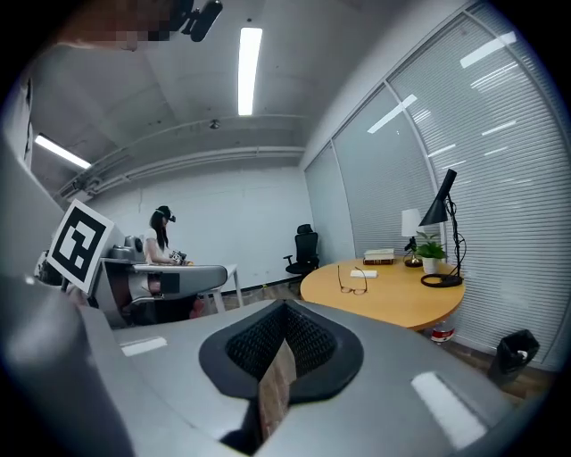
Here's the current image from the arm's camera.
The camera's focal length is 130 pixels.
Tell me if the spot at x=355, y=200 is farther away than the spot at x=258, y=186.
No

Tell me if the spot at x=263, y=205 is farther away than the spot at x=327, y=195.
Yes

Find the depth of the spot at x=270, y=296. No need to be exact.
Relative to the camera, the spot at x=270, y=296 sits at a depth of 7 ft.

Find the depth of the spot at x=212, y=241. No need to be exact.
The distance between the camera and the spot at x=212, y=241 comes out to 8 ft.

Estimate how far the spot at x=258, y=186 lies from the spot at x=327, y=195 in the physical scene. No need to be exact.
A straight line from the spot at x=327, y=195 to the spot at x=258, y=186 would be 5 ft long.

